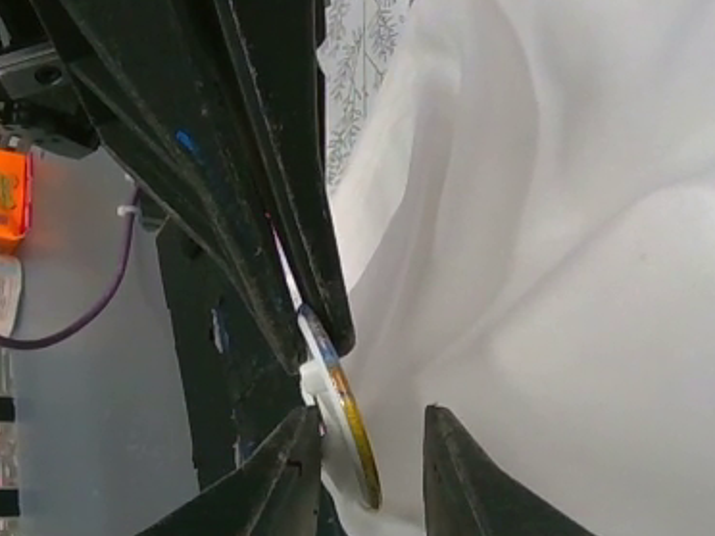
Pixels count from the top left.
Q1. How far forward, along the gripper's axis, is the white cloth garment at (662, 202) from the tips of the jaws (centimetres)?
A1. 10.0 centimetres.

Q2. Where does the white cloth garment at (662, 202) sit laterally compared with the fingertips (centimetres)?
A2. 8.9 centimetres right.

